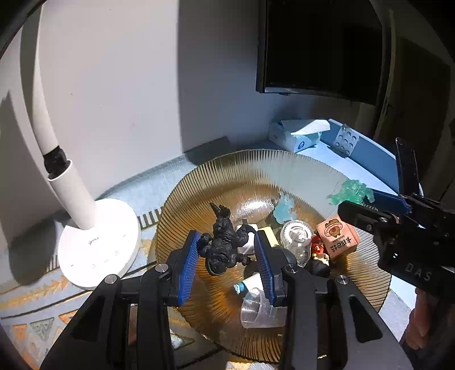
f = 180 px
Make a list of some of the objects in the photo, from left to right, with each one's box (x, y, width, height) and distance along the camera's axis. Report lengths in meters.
- amber glass bowl: [156, 150, 235, 212]; 0.275 m
- clear plastic cup: [240, 288, 47, 40]; 0.123 m
- tissue pack: [268, 119, 62, 34]; 0.371 m
- light blue crystal figurine: [273, 191, 24, 33]; 0.236 m
- clear round plastic container: [280, 220, 33, 47]; 0.211 m
- red figurine: [311, 235, 13, 20]; 0.180 m
- orange box: [317, 215, 43, 44]; 0.182 m

